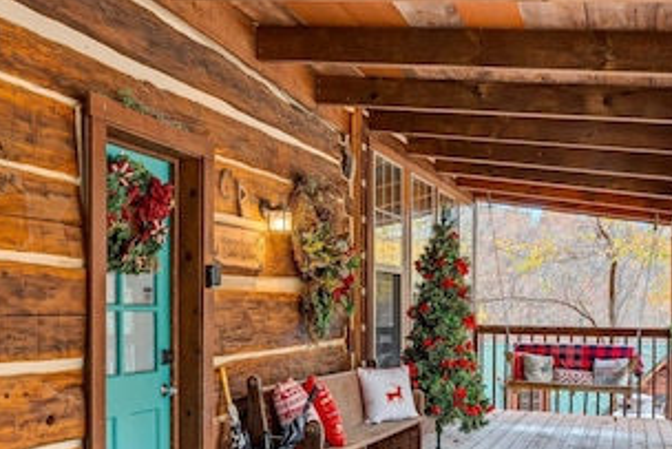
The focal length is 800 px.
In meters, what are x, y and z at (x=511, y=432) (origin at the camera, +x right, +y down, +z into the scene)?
(1.75, 2.07, 7.81)

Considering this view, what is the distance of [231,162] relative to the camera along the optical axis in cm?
434

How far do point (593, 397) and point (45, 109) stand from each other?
9.38 meters

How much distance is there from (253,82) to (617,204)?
243 inches

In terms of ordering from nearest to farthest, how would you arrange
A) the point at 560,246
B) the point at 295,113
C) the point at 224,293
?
1. the point at 224,293
2. the point at 295,113
3. the point at 560,246

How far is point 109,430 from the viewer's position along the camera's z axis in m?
3.39

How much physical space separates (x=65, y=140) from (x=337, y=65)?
2422 millimetres

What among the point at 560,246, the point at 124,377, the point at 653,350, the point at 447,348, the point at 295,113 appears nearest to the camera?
the point at 124,377

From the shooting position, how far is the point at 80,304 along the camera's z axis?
119 inches

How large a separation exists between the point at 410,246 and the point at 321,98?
2.55 m

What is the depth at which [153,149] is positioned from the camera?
3.71m

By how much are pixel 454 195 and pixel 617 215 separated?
7.04ft

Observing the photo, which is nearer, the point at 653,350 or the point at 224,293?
the point at 224,293

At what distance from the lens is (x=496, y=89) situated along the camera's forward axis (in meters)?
5.47

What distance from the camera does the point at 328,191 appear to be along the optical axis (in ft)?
18.6

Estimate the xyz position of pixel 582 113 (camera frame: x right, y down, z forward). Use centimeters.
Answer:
(155, -68, 518)

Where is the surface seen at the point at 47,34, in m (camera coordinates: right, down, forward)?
(-1.02, -0.66, 2.95)

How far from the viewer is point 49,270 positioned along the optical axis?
2859 millimetres

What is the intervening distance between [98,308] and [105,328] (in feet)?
0.31

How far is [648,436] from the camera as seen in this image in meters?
7.64

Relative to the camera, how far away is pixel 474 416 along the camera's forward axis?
6.54 meters

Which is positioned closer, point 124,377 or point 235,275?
point 124,377

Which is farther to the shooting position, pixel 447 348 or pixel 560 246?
pixel 560 246
